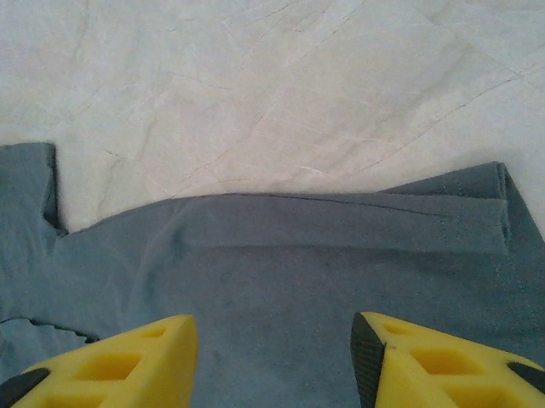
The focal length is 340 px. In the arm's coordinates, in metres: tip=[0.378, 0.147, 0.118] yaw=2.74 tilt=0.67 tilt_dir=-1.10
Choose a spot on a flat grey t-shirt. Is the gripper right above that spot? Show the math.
Flat grey t-shirt: at (281, 255)
Where the gripper would land: (373, 260)
Error right in the image ≈ -0.058 m
Error up in the image ≈ -0.003 m
Image right, in the arm's axes = (cos(yaw), sin(yaw)) = (cos(2.74), sin(2.74)) = (-0.920, 0.391)
Image up, in the arm's axes = (-sin(yaw), cos(yaw)) = (-0.391, -0.920)
Move = error right × image right + error up × image up = -0.058 × (-0.920, 0.391) + (-0.003) × (-0.391, -0.920) = (0.055, -0.020) m
New position = tip + move = (0.378, 0.147) + (0.055, -0.020) = (0.433, 0.127) m
Length of the move = √(0.055² + (-0.020)²) = 0.059 m
Lined up (within 0.02 m)? 0.059 ≥ 0.02, so no
